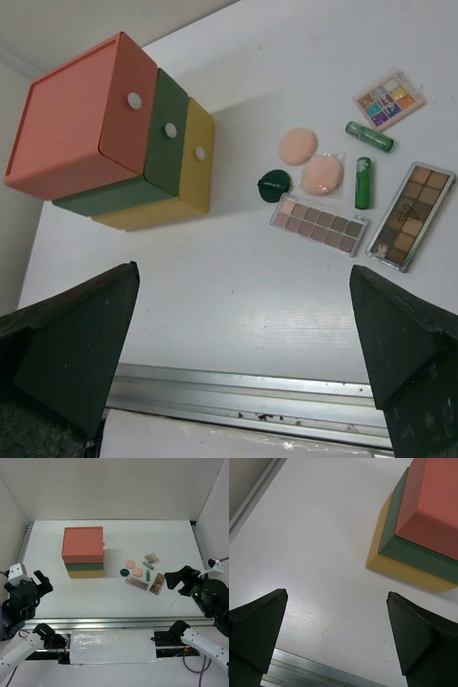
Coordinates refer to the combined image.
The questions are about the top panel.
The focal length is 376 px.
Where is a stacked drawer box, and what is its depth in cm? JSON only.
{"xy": [105, 124], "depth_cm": 44.3}
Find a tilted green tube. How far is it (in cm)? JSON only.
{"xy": [368, 137], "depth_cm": 49.3}
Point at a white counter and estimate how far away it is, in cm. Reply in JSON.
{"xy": [229, 286], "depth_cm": 54.6}
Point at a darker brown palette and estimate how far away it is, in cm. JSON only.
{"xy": [411, 216], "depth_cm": 44.3}
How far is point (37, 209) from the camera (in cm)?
92.9
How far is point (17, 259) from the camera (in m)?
0.871
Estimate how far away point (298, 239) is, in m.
0.515
